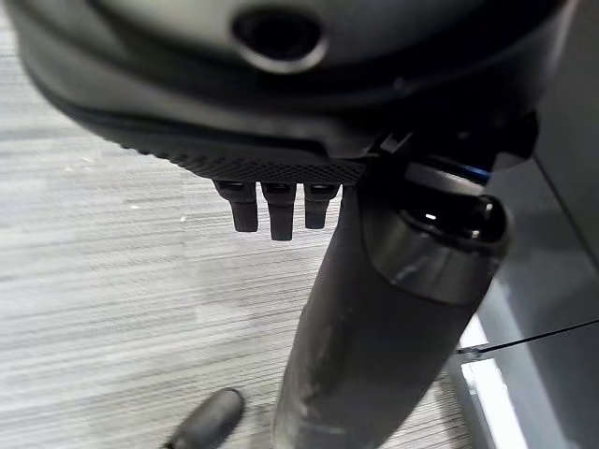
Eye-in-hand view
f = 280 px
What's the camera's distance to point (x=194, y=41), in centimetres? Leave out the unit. 4.6
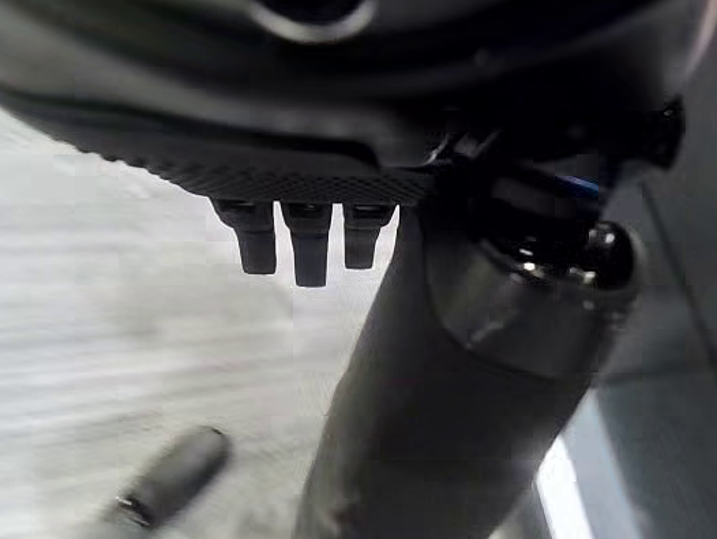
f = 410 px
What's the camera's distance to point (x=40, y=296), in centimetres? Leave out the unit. 54.2
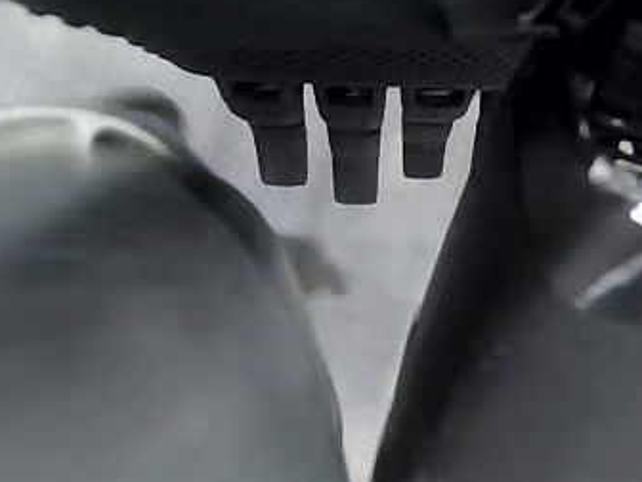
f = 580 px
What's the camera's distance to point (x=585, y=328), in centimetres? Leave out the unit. 7.2
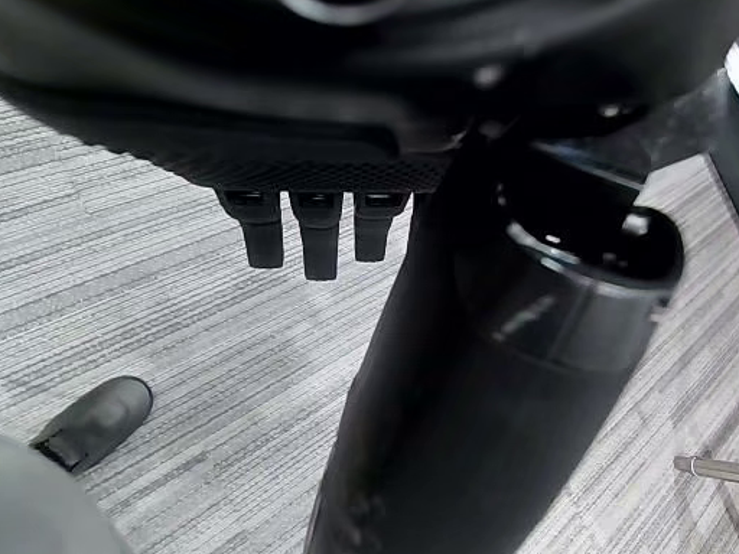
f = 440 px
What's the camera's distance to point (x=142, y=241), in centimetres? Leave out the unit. 56.8
